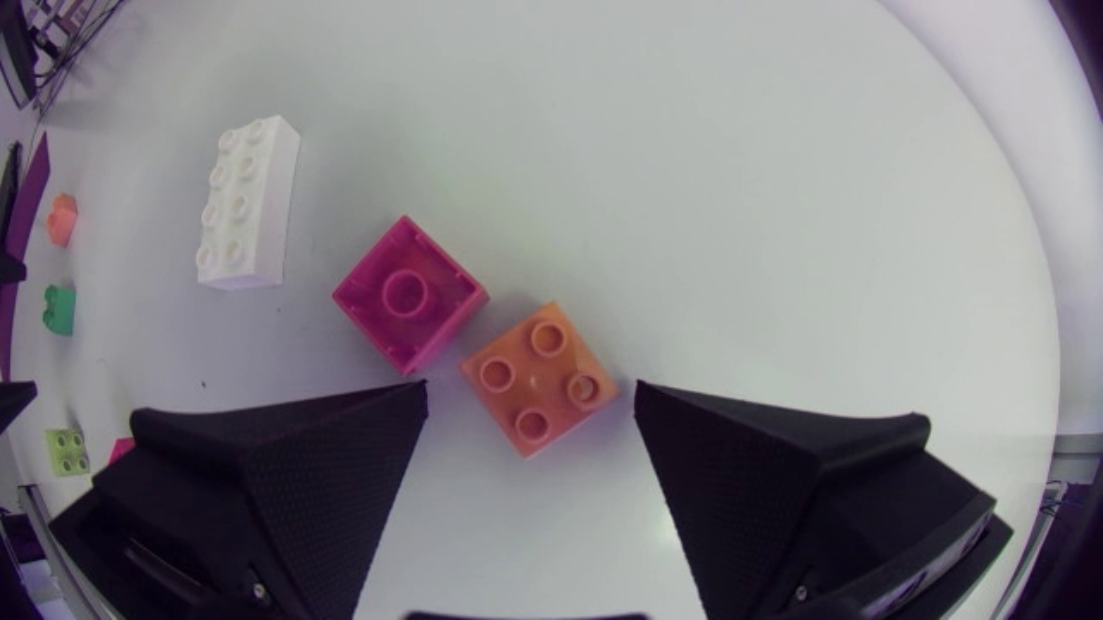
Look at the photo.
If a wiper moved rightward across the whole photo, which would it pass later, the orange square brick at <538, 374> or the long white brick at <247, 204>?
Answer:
the orange square brick
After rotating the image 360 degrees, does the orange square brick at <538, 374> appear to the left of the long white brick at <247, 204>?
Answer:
no
